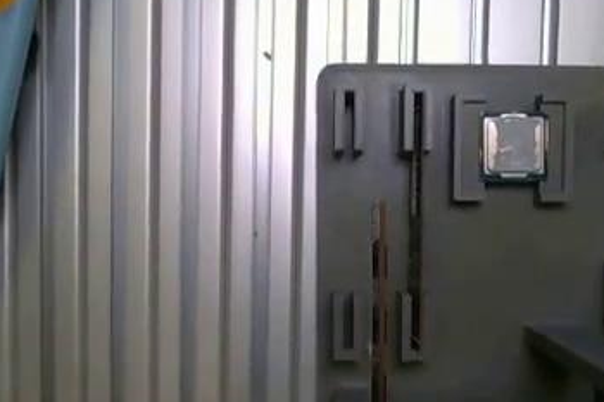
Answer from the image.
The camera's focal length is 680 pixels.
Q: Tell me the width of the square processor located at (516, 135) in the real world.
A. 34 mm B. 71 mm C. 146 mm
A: A. 34 mm
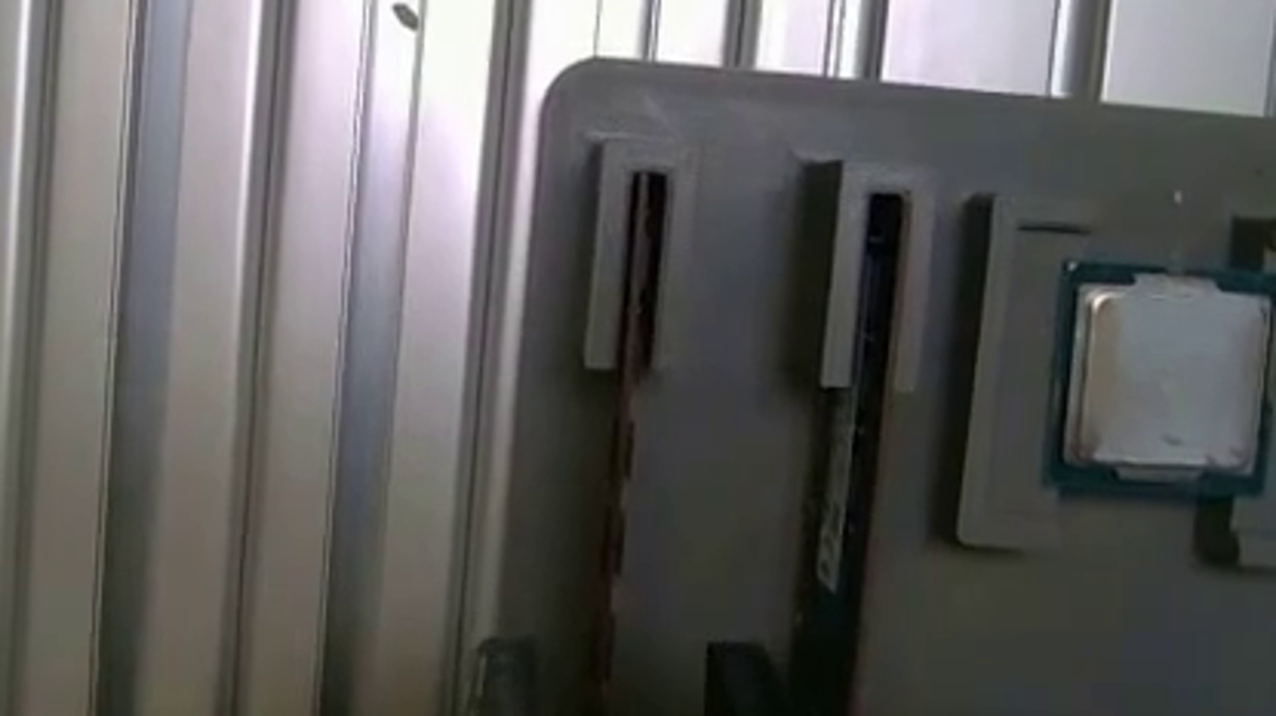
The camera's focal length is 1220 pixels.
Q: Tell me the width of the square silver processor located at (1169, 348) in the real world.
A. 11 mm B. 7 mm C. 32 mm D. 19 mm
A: C. 32 mm
